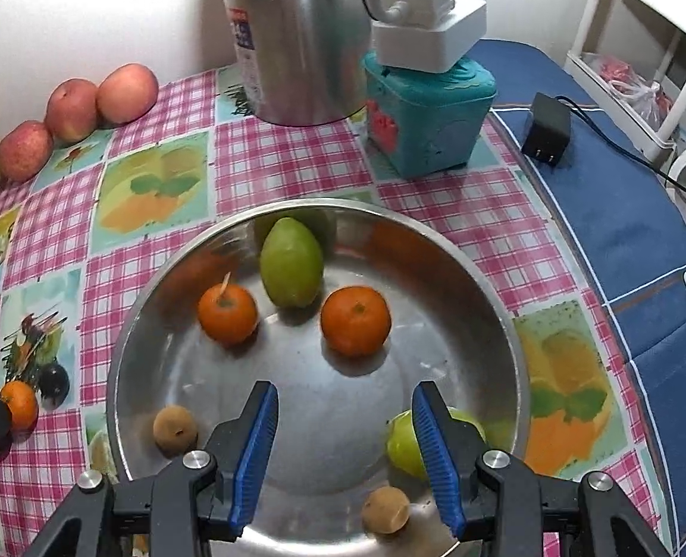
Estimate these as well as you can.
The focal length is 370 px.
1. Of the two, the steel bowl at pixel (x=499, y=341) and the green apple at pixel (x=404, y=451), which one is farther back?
When the steel bowl at pixel (x=499, y=341) and the green apple at pixel (x=404, y=451) are compared by camera distance, the farther is the steel bowl.
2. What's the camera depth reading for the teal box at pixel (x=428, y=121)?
The teal box at pixel (x=428, y=121) lies at roughly 22.4cm from the camera.
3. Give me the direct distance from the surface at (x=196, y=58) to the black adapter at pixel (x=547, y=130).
The surface at (x=196, y=58) and the black adapter at pixel (x=547, y=130) are 39.6cm apart.
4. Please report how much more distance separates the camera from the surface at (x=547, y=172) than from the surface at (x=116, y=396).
The depth of the surface at (x=547, y=172) exceeds that of the surface at (x=116, y=396) by 11.4cm.
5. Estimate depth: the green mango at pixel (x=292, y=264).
Relative to the camera, the green mango at pixel (x=292, y=264) sits at a depth of 20.6cm.
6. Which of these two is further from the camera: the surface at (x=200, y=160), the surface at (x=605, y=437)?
Out of the surface at (x=200, y=160) and the surface at (x=605, y=437), the one further from the camera is the surface at (x=200, y=160).
